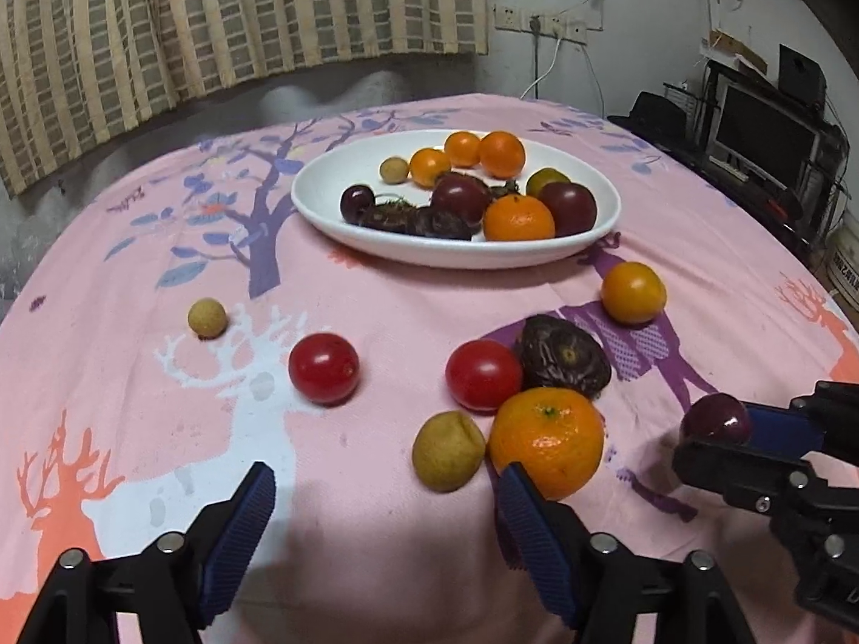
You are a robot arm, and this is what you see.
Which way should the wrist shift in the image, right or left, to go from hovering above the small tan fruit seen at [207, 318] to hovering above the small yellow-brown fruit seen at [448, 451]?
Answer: right
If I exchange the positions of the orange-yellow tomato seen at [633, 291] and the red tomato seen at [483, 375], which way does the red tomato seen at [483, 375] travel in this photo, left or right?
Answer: right
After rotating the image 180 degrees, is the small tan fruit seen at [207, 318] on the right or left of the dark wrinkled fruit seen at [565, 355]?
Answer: right
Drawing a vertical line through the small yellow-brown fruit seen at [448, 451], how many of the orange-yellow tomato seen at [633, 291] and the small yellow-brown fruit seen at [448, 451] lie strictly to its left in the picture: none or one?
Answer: none
